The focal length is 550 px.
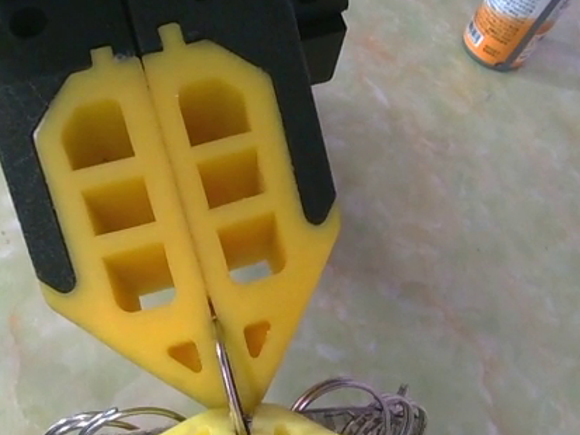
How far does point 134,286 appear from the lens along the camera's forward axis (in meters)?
0.098

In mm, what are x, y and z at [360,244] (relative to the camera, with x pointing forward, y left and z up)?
(329, -41, -16)

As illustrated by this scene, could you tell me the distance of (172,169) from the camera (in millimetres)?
87

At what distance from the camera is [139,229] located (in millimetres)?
87

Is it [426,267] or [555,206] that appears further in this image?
[555,206]

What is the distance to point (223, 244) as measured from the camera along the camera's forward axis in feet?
0.306

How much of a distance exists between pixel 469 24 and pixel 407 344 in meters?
0.271

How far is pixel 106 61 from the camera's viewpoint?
0.281 ft

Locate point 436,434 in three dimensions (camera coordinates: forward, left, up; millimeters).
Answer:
(281, -73, -109)

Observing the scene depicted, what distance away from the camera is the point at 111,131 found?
0.295ft

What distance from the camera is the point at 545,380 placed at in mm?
311

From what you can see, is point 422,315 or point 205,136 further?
point 422,315

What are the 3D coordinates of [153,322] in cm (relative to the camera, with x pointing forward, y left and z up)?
(8.8, 2.2, -1.7)

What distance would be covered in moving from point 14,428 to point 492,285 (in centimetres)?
26.9

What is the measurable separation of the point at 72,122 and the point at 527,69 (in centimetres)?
43.9

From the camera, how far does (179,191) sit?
87mm

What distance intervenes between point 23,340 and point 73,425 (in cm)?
5.1

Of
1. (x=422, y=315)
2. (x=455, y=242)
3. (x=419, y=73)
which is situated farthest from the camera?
(x=419, y=73)

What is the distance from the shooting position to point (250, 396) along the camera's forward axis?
0.092 meters

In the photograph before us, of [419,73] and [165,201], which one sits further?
[419,73]

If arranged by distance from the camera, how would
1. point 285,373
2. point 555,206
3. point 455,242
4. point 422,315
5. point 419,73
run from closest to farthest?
point 285,373, point 422,315, point 455,242, point 555,206, point 419,73

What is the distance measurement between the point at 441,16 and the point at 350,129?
0.163 m

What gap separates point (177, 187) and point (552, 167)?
0.372 meters
